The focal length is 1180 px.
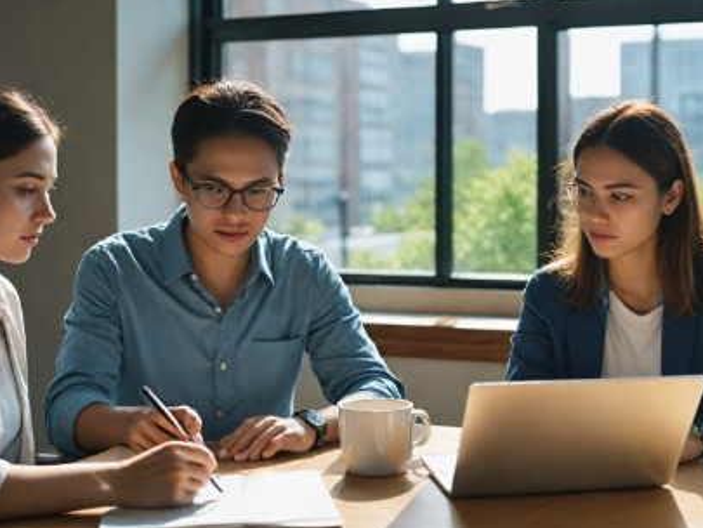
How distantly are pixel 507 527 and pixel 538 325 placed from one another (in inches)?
34.9

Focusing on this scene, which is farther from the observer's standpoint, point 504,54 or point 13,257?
point 504,54

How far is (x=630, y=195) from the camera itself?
7.13ft

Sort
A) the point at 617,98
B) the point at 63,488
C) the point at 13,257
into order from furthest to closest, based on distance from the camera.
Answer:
the point at 617,98 → the point at 13,257 → the point at 63,488

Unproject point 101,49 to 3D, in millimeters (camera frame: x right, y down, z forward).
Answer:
(-747, -641, 3515)

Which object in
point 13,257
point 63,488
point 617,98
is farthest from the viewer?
point 617,98

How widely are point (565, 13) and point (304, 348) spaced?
5.21 ft

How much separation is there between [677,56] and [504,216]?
2.15 feet

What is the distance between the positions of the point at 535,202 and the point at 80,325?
173 cm

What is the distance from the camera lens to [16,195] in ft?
5.88

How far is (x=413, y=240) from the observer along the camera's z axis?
3.58 meters

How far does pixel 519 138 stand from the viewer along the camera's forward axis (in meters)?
3.42

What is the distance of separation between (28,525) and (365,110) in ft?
7.98

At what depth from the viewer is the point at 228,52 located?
3.82 m

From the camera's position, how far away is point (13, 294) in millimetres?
1931

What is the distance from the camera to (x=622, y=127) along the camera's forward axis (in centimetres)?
220

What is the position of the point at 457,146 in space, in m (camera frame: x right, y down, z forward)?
(0.31, -0.35, 3.51)

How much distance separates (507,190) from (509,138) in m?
0.15

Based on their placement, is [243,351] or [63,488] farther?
[243,351]

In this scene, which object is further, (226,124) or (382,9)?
(382,9)

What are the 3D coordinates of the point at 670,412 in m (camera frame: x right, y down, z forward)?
(0.40, 0.19, 1.48)

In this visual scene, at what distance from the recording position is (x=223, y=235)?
79.0 inches

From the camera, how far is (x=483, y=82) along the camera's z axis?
346cm
